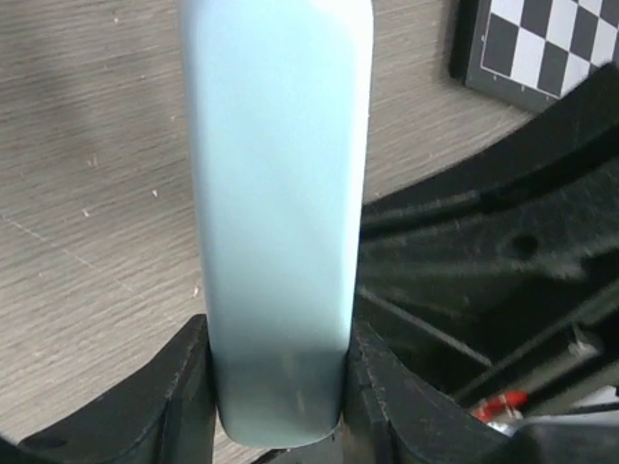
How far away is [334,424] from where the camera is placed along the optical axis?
0.422 feet

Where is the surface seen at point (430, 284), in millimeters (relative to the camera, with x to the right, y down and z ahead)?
(34, 15, 170)

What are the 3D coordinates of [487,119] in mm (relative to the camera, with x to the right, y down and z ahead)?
(131, -83, 447)

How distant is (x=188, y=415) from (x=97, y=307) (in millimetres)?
186

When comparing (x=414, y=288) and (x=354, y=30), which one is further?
(x=414, y=288)

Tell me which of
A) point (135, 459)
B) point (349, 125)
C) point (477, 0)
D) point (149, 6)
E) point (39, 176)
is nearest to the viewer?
point (135, 459)

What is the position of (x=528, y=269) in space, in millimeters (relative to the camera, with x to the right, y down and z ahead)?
(54, 9, 150)

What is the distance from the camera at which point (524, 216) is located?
155 millimetres

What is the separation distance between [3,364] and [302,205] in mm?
208

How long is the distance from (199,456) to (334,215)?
57mm

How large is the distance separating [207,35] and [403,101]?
31.8 cm

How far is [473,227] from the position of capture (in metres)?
0.160

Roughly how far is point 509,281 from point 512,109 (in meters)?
0.332

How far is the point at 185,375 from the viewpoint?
3.95 inches

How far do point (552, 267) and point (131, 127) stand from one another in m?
0.194

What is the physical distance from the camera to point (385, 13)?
1.194ft

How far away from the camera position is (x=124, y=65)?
0.264 metres

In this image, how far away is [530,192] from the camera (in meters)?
0.164

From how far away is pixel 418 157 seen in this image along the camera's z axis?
0.404m

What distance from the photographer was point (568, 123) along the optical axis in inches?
6.35

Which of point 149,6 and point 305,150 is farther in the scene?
point 149,6

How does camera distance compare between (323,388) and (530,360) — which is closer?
(323,388)

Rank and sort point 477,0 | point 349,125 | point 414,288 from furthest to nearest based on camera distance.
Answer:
point 477,0 > point 414,288 > point 349,125
